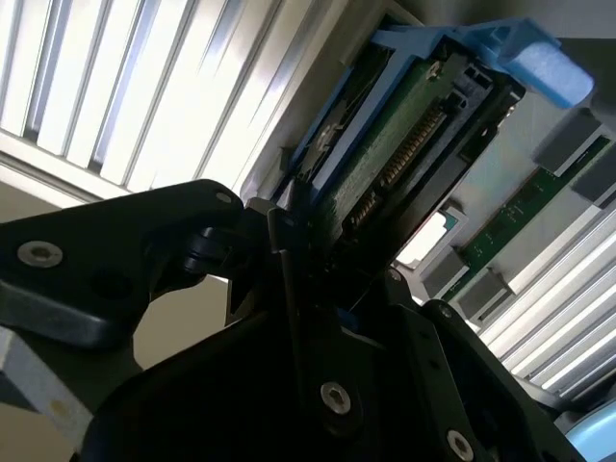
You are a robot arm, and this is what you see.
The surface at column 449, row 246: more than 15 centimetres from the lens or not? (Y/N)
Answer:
Y
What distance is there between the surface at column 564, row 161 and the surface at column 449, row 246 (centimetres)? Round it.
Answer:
~9 centimetres
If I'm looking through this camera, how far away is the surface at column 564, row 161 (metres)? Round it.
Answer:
That's 0.22 metres.
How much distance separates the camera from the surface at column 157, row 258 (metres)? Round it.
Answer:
Around 0.09 metres.
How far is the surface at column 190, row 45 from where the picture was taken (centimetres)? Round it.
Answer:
The depth is 21 centimetres.
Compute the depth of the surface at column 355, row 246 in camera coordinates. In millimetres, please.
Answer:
Around 114 millimetres.
